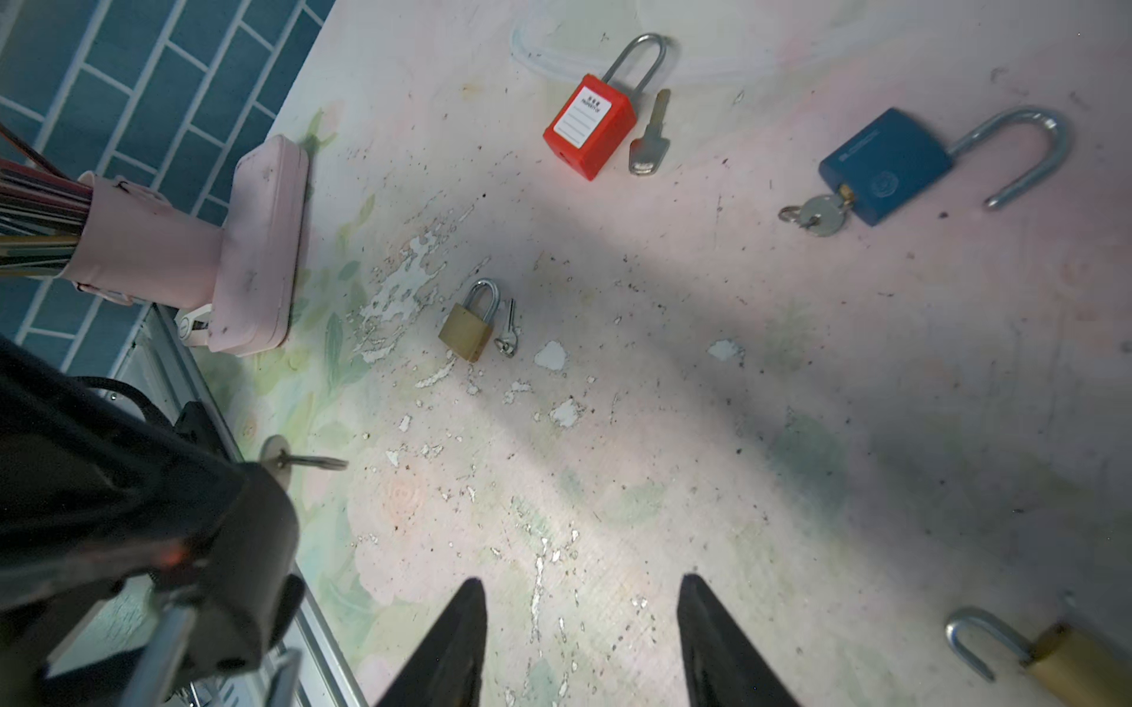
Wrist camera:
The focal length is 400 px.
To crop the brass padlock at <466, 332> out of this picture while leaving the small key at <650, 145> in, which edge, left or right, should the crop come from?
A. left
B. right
A
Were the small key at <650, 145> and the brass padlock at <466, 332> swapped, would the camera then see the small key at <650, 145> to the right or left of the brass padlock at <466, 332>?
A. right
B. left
B
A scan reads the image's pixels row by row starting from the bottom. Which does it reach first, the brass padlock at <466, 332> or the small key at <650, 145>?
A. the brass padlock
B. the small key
A
